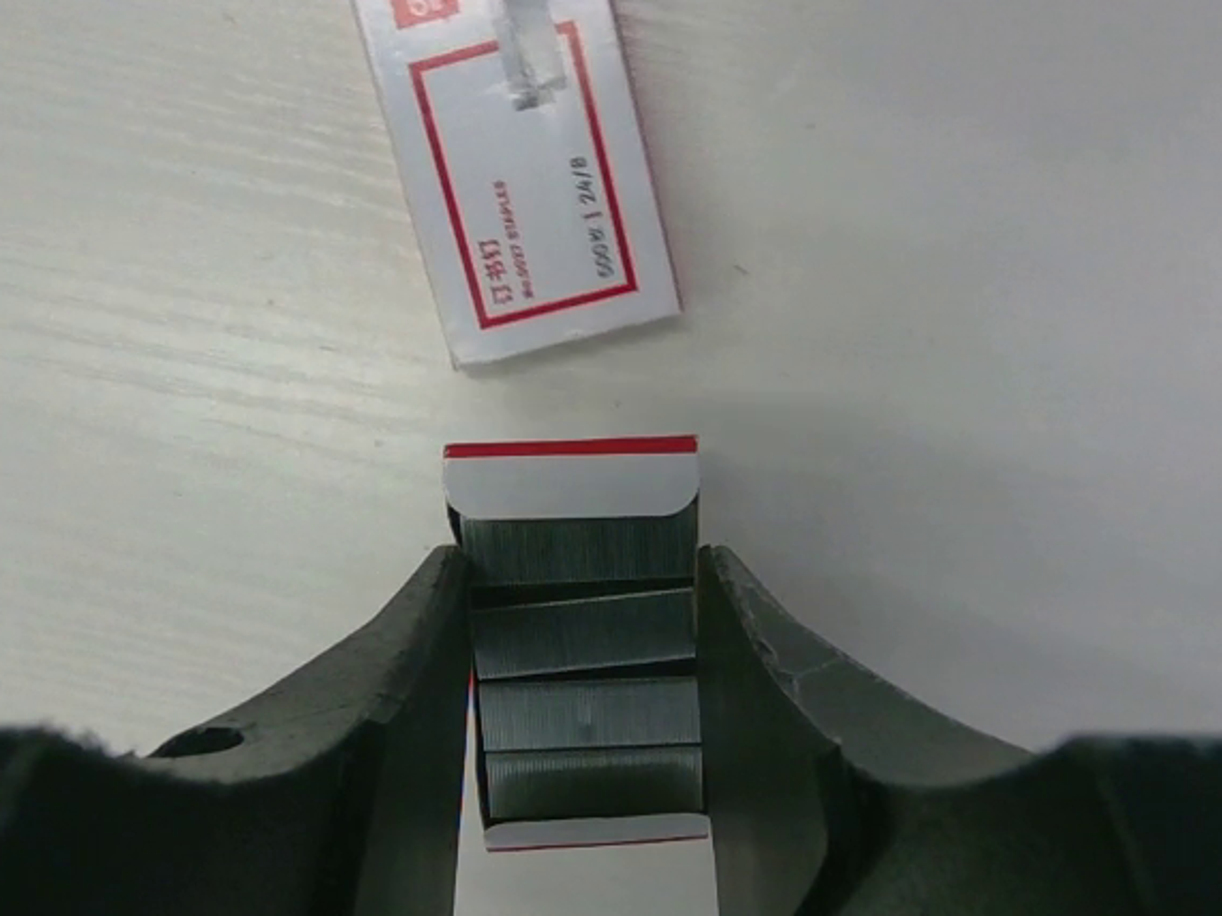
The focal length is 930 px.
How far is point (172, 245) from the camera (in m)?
0.160
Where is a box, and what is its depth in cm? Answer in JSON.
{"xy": [491, 39], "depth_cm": 14.4}
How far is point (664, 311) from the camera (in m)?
0.155
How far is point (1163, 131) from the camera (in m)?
0.156
